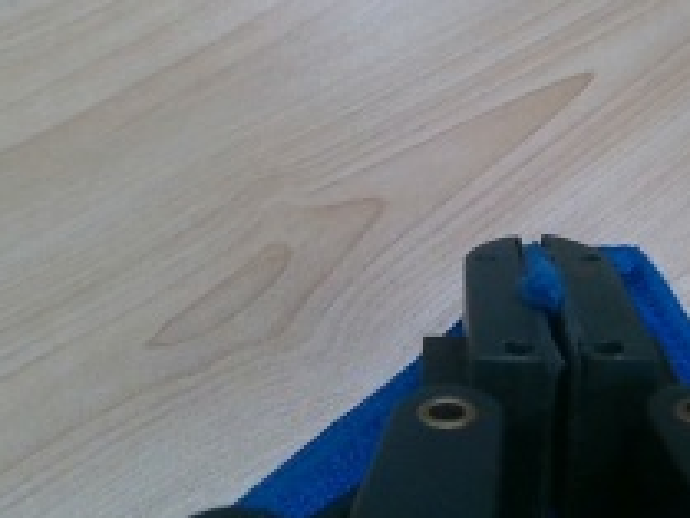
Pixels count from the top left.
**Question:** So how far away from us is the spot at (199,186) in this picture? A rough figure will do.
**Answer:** approx. 18 centimeters

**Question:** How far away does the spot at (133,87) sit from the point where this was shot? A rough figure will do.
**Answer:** approx. 19 centimeters

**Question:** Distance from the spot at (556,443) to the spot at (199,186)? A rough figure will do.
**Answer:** approx. 12 centimeters

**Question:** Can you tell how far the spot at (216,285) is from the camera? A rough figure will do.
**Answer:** approx. 17 centimeters

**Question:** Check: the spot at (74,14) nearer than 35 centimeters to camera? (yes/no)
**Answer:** yes

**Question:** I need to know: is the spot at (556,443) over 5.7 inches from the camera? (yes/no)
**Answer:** no

